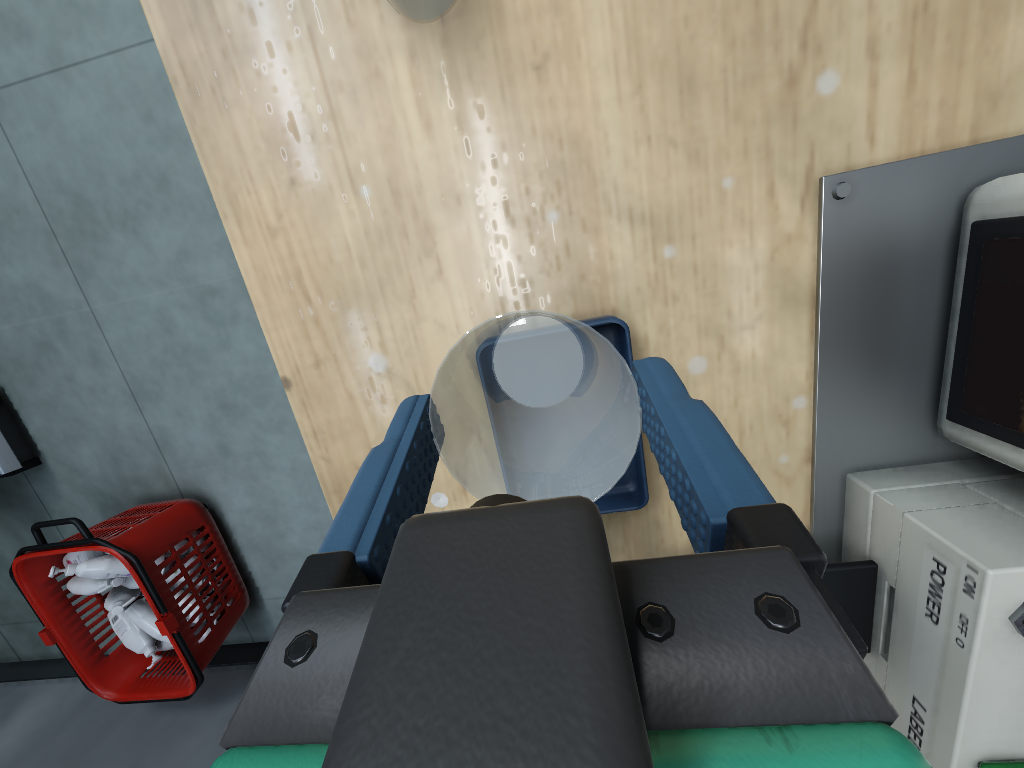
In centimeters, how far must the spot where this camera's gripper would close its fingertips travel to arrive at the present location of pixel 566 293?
15.3

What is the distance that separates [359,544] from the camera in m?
0.080

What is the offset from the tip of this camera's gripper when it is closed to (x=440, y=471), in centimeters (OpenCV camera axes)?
(-6.4, 6.5, 18.3)

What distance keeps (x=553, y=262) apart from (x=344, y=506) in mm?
211

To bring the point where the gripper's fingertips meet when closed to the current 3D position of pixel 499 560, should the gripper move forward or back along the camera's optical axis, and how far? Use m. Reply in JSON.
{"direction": "back", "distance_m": 0.087}

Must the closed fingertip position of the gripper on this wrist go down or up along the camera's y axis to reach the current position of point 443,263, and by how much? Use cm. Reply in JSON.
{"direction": "up", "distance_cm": 8.7}

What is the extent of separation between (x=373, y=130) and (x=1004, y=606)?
16.97 inches

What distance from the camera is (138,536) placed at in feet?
3.878

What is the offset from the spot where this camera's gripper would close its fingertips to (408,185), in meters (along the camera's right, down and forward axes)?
(-0.074, -0.133, 0.122)

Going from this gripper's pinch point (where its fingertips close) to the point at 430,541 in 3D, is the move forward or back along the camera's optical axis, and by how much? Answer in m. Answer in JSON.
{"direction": "back", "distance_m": 0.083}

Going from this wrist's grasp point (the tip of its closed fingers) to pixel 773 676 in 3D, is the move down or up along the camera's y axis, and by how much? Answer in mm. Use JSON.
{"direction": "down", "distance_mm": 27}

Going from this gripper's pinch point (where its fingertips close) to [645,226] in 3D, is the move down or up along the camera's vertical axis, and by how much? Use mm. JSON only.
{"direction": "up", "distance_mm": 105}

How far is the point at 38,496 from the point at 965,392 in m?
2.478

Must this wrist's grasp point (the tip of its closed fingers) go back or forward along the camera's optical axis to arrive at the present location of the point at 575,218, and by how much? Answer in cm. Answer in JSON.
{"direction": "forward", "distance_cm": 12.0}

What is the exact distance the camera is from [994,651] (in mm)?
202

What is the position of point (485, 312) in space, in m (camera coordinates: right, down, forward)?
(-0.019, -0.050, 0.270)

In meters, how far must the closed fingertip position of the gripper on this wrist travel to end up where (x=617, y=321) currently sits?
0.135

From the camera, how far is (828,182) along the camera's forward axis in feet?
0.748

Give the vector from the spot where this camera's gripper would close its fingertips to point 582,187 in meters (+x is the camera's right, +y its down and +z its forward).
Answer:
(0.037, -0.128, 0.115)

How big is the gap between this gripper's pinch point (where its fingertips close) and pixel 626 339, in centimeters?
13.7
